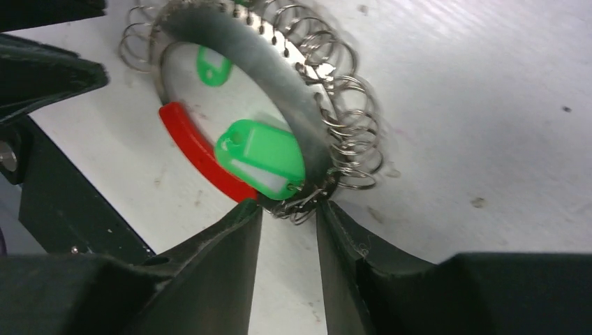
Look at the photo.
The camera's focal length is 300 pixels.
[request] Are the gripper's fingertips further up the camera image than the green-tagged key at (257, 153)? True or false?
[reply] false
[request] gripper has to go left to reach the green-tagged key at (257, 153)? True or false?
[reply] true
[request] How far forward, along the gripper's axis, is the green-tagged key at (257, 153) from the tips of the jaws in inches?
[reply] 0.8 in
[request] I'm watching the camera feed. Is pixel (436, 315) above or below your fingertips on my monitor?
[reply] below
